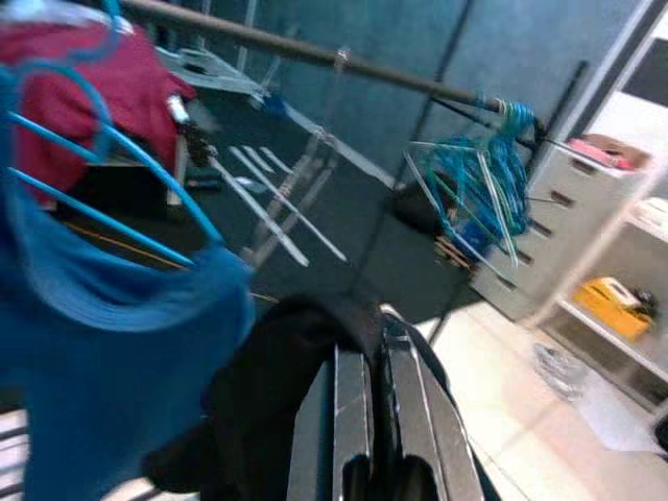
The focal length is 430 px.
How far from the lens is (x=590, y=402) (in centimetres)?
146.5

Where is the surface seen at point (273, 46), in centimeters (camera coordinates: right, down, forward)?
(-6.2, -19.5, 40.5)

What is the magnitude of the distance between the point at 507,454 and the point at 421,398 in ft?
4.307

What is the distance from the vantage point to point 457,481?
0.065 meters

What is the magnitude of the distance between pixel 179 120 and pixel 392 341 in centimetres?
115.0

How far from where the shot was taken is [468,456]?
6.8 centimetres

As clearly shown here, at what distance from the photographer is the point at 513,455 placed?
3.881ft

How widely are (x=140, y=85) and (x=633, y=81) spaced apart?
171.4 centimetres

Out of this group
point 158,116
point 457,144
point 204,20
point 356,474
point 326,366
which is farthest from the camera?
point 158,116

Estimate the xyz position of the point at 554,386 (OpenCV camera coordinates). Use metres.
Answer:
(0.760, 0.482, 1.486)

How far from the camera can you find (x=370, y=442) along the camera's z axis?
6.8 cm

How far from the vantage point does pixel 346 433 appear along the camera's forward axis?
6.9 centimetres

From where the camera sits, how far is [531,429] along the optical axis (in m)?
1.287

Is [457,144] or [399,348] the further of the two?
[457,144]

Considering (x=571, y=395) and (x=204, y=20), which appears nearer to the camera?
(x=204, y=20)

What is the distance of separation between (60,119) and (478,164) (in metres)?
0.843

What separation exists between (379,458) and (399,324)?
4.2 cm

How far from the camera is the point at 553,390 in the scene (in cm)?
146.8

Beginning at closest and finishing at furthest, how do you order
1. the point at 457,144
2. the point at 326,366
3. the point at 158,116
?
the point at 326,366
the point at 457,144
the point at 158,116

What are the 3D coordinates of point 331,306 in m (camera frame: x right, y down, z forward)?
(-0.002, 0.012, 0.093)

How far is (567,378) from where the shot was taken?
153.2cm

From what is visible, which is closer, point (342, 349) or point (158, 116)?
point (342, 349)

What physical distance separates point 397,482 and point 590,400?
68.01 inches
